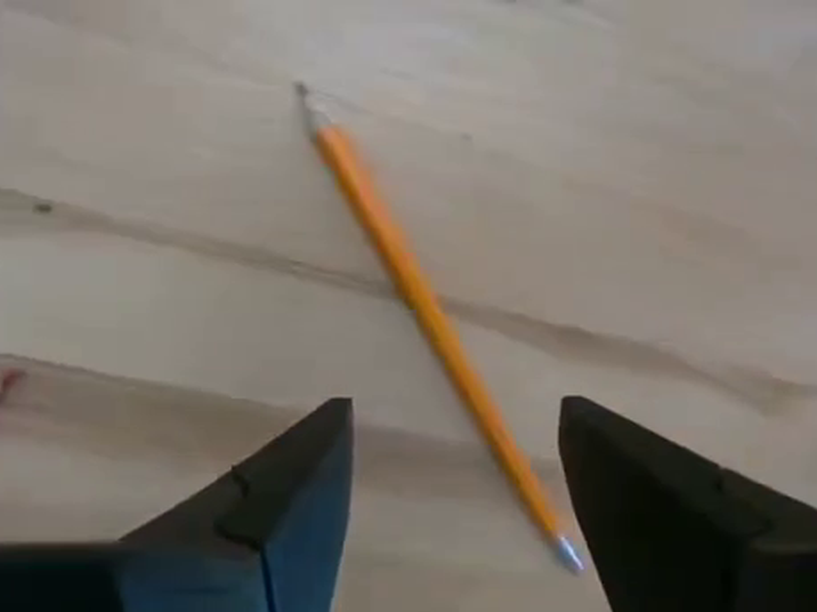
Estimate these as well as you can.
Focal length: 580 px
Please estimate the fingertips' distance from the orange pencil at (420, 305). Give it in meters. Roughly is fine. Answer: around 0.08 m
